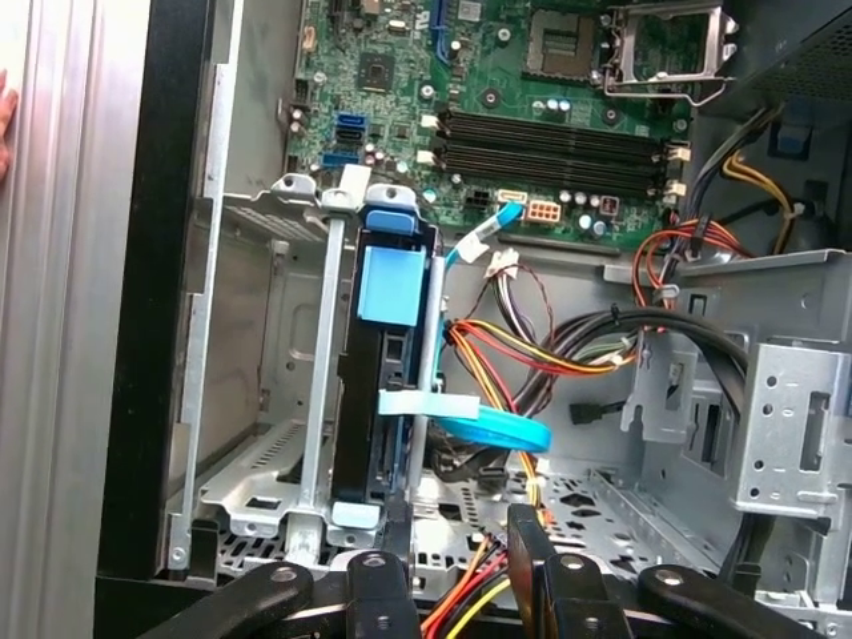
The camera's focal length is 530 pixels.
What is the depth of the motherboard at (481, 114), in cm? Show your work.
Physical size ≈ 24.2 cm
Edge pixels: (293, 99), (687, 132)
Size in the image = √((687 - 293)² + (132 - 99)²) = 395 px
Distance = focal length · physical size / size in the image = 530 · 24.2 / 395 = 32.5 cm
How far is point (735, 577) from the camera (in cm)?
18.2
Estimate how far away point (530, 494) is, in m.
0.259
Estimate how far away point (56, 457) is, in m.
0.349
